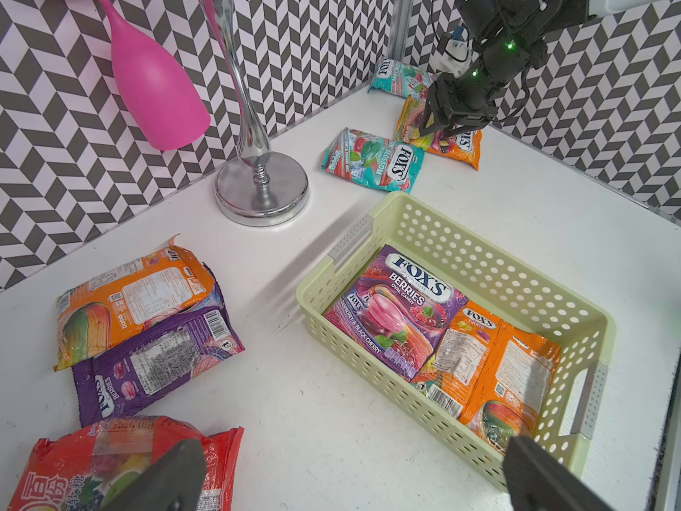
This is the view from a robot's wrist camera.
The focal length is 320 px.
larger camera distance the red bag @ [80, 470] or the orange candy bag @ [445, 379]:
orange candy bag
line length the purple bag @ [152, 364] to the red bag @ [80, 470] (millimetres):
101
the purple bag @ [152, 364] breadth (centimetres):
7
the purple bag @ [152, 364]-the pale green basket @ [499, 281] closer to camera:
purple bag
